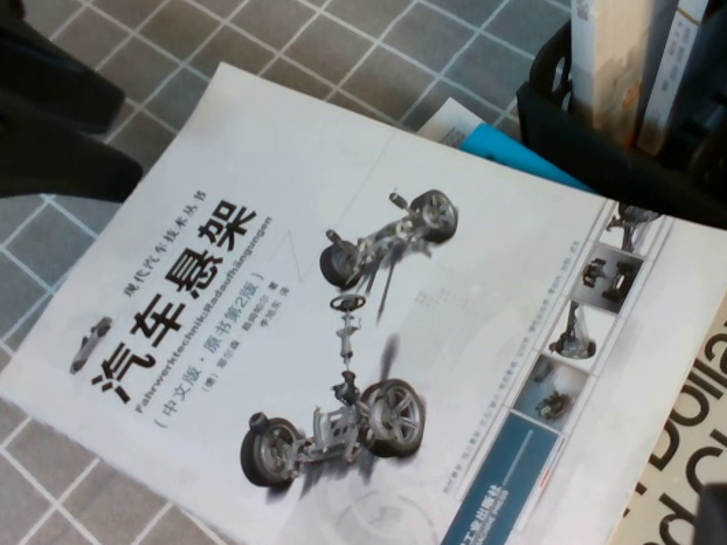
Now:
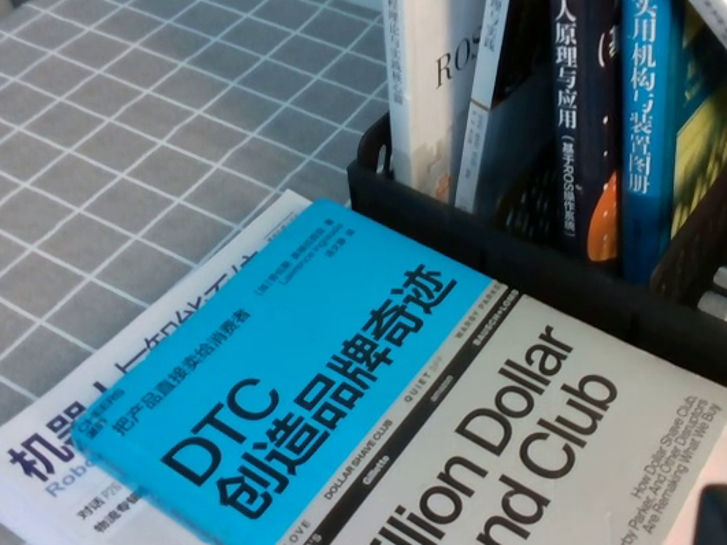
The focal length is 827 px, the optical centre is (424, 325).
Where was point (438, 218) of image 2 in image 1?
[620, 166]
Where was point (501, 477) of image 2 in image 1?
[662, 496]
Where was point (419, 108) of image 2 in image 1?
[608, 23]
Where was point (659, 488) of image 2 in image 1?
out of view
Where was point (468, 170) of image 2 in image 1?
[666, 83]
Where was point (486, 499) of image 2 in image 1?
[642, 521]
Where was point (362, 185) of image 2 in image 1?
[533, 113]
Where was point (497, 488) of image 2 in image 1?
[656, 509]
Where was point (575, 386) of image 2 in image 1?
out of view
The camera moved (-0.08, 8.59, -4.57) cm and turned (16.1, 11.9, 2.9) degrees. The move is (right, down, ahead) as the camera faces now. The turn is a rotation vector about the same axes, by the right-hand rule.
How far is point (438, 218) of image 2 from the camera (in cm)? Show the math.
Match in image 1: (620, 166)
Lens distortion: small
With the camera's turn undone = (620, 166) rotated by (-16.1, -11.9, -2.9) degrees = (440, 397)
Disparity in y = 397 - 218 = 179 px
Pixels from centre = 397 - 325 = 72 px
Depth = (focal length × move down - pixels from centre × move ahead) / disparity = (827 × 8.59 - 72 × (-4.57)) / 179 = (7103.93 - (-329.04)) / 179 = 7432.97 / 179 = 41.5 cm
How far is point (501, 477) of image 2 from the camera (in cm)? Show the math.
Match in image 1: (662, 496)
Lens distortion: small
With the camera's turn undone = (662, 496) rotated by (-16.1, -11.9, -2.9) degrees = (513, 739)
Disparity in y = 739 - 477 = 262 px
Pixels from centre = 739 - 325 = 414 px
Depth = (focal length × move down - pixels from centre × move ahead) / disparity = (827 × 8.59 - 414 × (-4.57)) / 262 = (7103.93 - (-1891.98)) / 262 = 8995.91 / 262 = 34.3 cm
